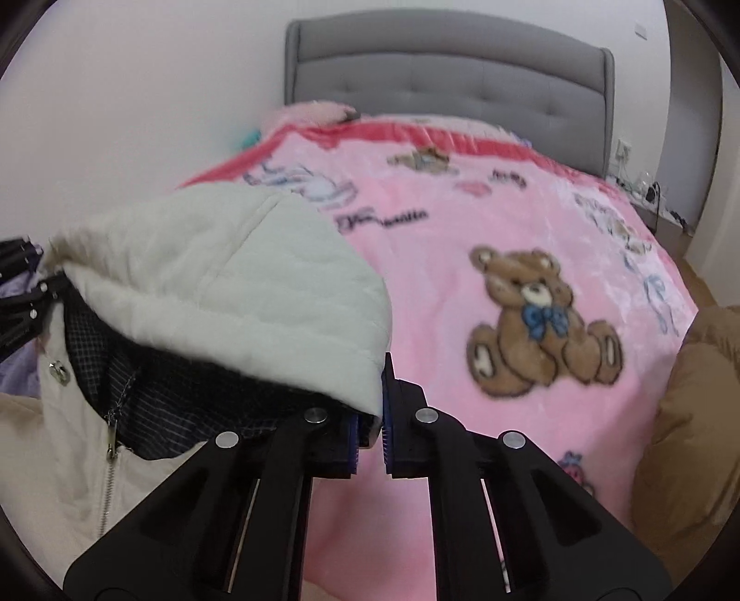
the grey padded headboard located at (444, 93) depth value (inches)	36.1
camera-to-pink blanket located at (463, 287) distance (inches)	11.8
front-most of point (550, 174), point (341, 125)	point (550, 174)
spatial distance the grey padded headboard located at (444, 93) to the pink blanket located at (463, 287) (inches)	40.8
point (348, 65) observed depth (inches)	38.4
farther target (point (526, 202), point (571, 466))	point (526, 202)
